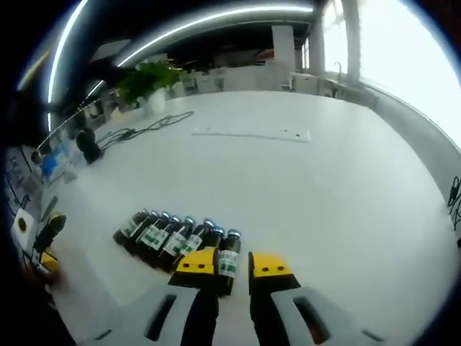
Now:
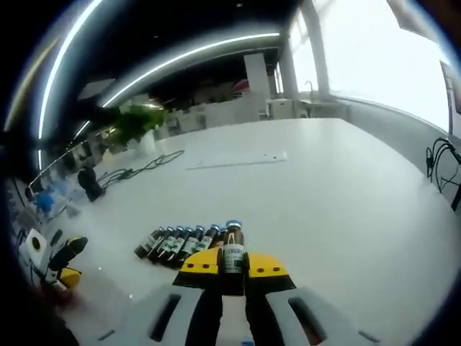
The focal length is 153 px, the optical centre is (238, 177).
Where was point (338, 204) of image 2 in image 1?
[365, 215]
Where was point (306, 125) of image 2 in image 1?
[330, 105]
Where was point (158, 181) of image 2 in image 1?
[158, 145]
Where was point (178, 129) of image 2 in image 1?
[196, 89]
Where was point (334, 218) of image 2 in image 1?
[359, 234]
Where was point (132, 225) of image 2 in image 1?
[119, 199]
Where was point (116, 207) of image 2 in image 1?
[109, 174]
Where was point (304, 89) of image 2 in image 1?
[332, 69]
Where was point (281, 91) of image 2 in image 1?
[307, 66]
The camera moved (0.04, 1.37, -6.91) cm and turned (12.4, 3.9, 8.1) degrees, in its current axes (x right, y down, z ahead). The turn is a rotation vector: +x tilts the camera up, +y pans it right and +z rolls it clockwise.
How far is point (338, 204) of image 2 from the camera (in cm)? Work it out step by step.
In image 1: (365, 215)
Lens distortion: too large to triangulate
Depth ≈ 21.6 cm
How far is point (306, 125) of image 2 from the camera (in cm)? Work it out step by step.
In image 1: (330, 105)
Lens distortion: too large to triangulate
Depth ≈ 67.8 cm
